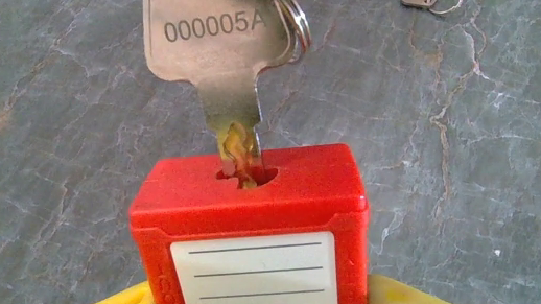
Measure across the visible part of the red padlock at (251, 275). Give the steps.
Real span ≈ 3.7 cm
Edge pixels: (149, 284), (365, 266)
Apparent span = √((365 − 149)² + (284 − 266)²) = 217 px
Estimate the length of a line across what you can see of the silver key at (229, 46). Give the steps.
Real span ≈ 2.5 cm
Edge pixels: (156, 75), (286, 24)
Apparent span = √((286 − 156)² + (75 − 24)²) = 140 px
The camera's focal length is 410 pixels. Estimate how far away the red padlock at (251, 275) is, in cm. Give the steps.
Depth = focal length × real span ÷ apparent span = 410 × 3.7 ÷ 217 = 7.0 cm
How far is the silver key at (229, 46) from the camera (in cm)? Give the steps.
Depth = focal length × real span ÷ apparent span = 410 × 2.5 ÷ 140 = 7.3 cm
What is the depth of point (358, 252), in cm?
6.7
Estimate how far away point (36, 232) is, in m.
0.233
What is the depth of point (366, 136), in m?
0.244
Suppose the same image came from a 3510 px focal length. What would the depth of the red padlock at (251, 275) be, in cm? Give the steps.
Depth = focal length × real span ÷ apparent span = 3510 × 3.7 ÷ 217 = 59.8 cm
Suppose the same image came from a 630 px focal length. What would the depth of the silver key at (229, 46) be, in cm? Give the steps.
Depth = focal length × real span ÷ apparent span = 630 × 2.5 ÷ 140 = 11.2 cm
